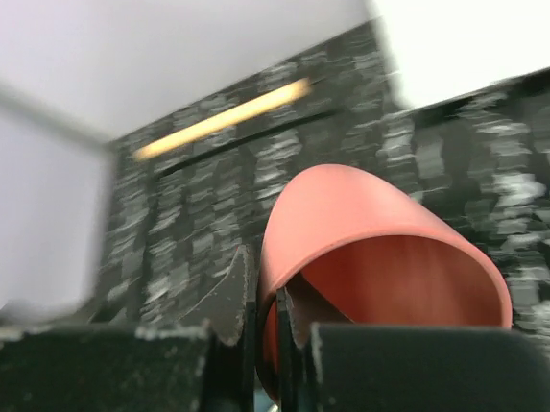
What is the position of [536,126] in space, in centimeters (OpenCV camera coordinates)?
(31.0, -9.5, 44.4)

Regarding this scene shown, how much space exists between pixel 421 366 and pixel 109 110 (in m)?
0.972

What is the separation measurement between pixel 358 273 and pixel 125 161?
83.9 centimetres

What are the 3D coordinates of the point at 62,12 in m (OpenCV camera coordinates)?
(-0.360, -0.327, 0.630)

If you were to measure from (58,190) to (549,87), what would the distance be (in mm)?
935

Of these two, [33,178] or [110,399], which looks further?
[33,178]

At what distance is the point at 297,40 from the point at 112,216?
55.4 cm

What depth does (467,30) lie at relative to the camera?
0.455 metres

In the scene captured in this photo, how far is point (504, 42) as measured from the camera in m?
0.445

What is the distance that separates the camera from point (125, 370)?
0.032m

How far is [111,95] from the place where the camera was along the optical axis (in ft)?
2.727

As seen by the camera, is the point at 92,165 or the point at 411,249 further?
the point at 92,165

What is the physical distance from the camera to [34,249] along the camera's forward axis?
79.2 centimetres

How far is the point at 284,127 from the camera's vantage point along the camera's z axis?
2.160 feet

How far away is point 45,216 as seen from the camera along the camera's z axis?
0.827m

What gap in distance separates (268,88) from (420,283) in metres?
0.616

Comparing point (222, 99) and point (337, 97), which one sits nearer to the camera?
point (337, 97)

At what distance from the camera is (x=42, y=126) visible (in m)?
0.861

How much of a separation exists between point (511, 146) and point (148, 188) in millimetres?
671

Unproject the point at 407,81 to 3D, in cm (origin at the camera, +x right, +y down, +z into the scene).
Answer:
(17.6, -16.6, 50.1)

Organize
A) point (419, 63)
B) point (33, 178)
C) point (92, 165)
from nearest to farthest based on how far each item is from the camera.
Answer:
1. point (419, 63)
2. point (33, 178)
3. point (92, 165)

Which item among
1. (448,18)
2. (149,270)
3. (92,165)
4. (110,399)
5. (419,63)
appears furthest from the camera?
(92,165)

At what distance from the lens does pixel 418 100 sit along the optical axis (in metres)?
0.503
